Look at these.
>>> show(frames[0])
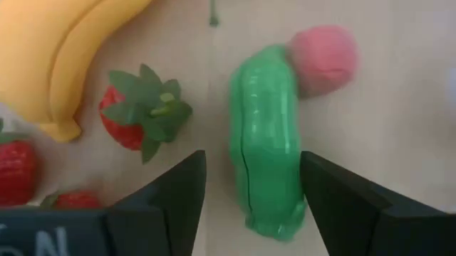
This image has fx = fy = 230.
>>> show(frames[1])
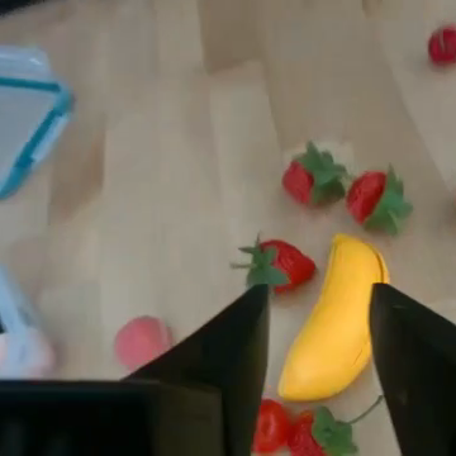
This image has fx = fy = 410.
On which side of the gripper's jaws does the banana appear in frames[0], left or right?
left
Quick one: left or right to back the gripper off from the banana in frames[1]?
left
